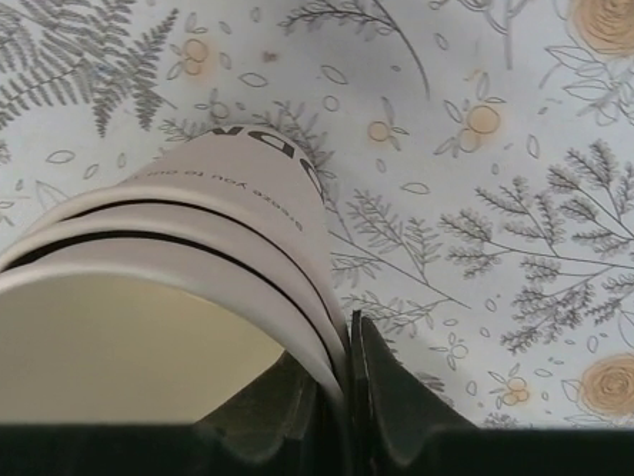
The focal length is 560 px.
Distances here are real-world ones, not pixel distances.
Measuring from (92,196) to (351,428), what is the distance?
0.233 feet

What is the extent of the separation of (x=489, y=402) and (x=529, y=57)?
0.556 ft

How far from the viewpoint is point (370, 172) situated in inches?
9.35

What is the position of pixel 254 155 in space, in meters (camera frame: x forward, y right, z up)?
(0.183, -0.020, 0.027)

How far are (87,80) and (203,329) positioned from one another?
139 millimetres

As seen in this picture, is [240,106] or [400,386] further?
[240,106]

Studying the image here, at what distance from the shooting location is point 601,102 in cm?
21.9

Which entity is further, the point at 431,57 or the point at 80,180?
the point at 80,180

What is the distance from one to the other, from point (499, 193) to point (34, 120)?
0.197 m

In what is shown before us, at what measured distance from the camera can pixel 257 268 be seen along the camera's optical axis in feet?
0.349

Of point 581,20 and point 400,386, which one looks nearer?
point 400,386

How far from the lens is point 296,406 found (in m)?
0.088

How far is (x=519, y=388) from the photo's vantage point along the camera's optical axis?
278 mm

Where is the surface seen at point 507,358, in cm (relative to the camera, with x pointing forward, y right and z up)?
(27.1, 9.4, -5.9)

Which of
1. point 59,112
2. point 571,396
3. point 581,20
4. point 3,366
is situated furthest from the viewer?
point 571,396

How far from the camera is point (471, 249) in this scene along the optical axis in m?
0.249

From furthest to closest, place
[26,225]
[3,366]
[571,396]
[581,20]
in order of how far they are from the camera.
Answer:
1. [571,396]
2. [26,225]
3. [581,20]
4. [3,366]

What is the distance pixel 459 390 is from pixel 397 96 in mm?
152

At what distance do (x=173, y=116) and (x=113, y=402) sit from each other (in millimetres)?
131

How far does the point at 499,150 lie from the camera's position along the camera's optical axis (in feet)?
0.755

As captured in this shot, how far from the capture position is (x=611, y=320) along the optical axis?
0.259 meters

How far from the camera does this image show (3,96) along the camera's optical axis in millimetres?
235

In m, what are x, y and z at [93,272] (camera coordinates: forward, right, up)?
(0.093, -0.036, -0.006)
